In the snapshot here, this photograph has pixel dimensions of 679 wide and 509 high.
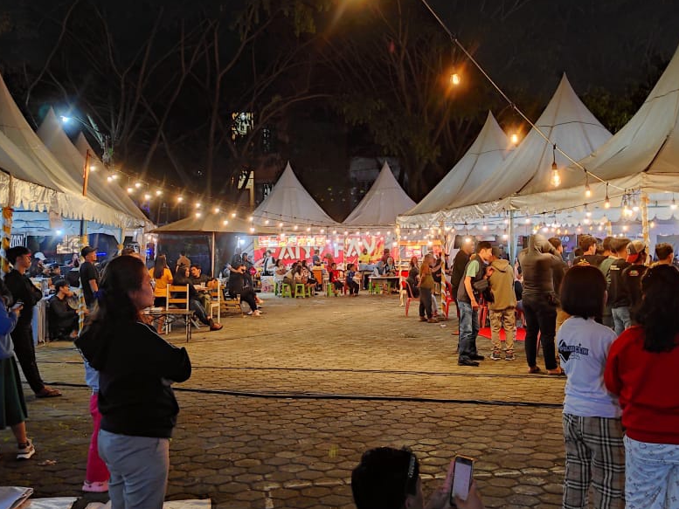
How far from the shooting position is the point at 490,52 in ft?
76.5

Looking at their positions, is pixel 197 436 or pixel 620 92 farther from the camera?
pixel 620 92

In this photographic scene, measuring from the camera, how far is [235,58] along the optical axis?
23.8 m

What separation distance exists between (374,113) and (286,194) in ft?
16.1

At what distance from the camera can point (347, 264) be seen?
25563 mm

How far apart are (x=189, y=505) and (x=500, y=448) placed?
2.58 metres

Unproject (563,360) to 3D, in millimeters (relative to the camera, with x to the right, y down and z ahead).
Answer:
(1221, 574, 3696)

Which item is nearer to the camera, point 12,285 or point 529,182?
point 12,285

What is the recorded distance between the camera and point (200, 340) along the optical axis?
12.9 m

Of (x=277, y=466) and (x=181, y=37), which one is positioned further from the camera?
(x=181, y=37)

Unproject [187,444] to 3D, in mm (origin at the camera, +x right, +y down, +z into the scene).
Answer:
(-1293, 1613, 5812)

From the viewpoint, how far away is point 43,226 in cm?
1595

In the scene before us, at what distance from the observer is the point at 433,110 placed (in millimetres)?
25936

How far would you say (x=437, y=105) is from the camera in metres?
25.8

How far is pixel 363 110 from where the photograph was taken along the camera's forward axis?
83.3 ft

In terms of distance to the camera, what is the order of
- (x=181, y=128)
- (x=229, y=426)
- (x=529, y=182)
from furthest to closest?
(x=181, y=128) → (x=529, y=182) → (x=229, y=426)

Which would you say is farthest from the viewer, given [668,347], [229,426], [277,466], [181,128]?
[181,128]

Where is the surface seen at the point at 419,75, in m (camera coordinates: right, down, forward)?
(3.09, -6.96, 25.67)

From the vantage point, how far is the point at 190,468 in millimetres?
5201

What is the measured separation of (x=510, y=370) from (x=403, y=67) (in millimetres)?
18568

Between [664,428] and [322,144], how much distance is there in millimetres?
31529

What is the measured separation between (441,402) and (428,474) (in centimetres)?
231

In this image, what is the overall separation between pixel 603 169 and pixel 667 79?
86.6 inches
